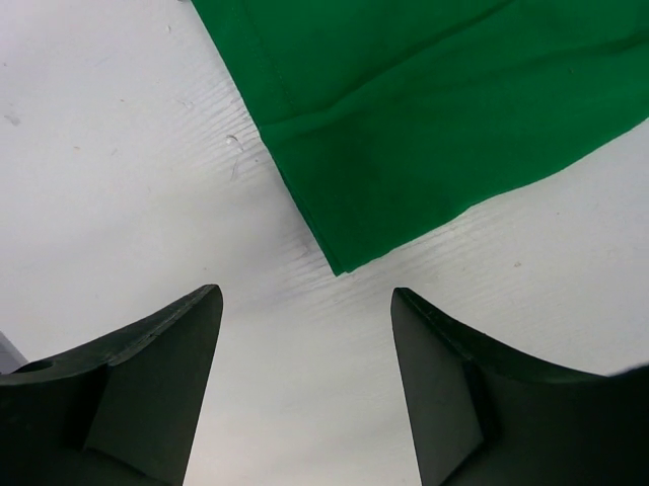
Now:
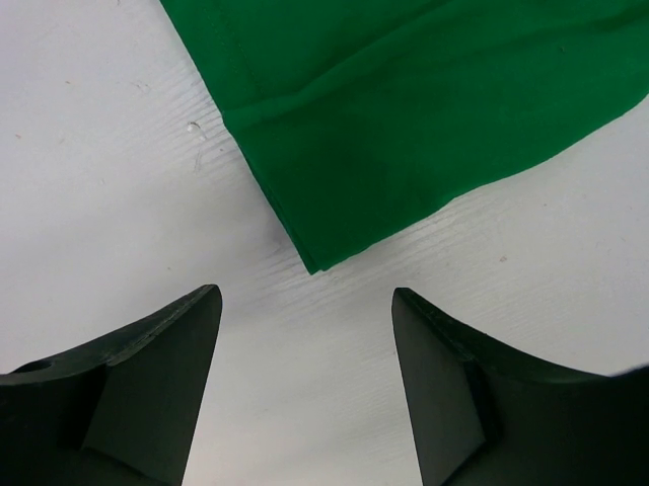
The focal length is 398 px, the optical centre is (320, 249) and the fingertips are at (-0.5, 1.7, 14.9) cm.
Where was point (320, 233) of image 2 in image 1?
[345, 238]
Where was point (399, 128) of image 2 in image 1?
[419, 141]
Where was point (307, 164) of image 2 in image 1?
[335, 175]
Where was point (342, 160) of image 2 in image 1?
[366, 171]
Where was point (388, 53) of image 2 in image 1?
[411, 74]
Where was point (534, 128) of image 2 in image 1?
[546, 141]
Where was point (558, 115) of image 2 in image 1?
[568, 130]
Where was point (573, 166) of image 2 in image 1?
[585, 177]
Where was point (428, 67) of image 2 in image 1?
[447, 86]
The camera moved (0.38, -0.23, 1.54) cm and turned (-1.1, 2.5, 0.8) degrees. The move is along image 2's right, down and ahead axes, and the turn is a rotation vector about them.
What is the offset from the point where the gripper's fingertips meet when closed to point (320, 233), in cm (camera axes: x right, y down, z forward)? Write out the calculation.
Match in image 1: (345, 238)
Lens distortion: small
Without the rotation = (345, 238) rotated by (1.1, -2.5, -0.8) degrees = (327, 230)
Parallax in x = 327 - 320 = 7 px, too small to triangulate
Depth by eye ~ 18.3 cm
Right of the camera = (x - centre x) * depth / focal length = (320 - 320) * 18.3 / 398 = 0.0 cm
Down from the camera = (y - centre y) * depth / focal length = (233 - 249) * 18.3 / 398 = -0.7 cm
From the fingertips = (right, down, depth) - fingertips = (0.0, -0.7, 18.3) - (-0.5, 1.7, 14.9) = (0.5, -2.4, 3.4) cm
If I closed now, would that point be between the fingertips? no
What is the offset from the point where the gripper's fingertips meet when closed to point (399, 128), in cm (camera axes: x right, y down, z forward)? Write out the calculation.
Match in image 1: (419, 141)
Lens distortion: small
Without the rotation = (419, 141) rotated by (1.1, -2.5, -0.8) degrees = (400, 133)
Parallax in y = 133 - 128 = 5 px, too small to triangulate
Depth by eye ~ 16.4 cm
Right of the camera = (x - centre x) * depth / focal length = (399 - 320) * 16.4 / 398 = 3.3 cm
Down from the camera = (y - centre y) * depth / focal length = (128 - 249) * 16.4 / 398 = -5.0 cm
From the fingertips = (right, down, depth) - fingertips = (3.3, -5.0, 16.4) - (-0.5, 1.7, 14.9) = (3.8, -6.7, 1.5) cm
If I closed now, would that point be between the fingertips? no
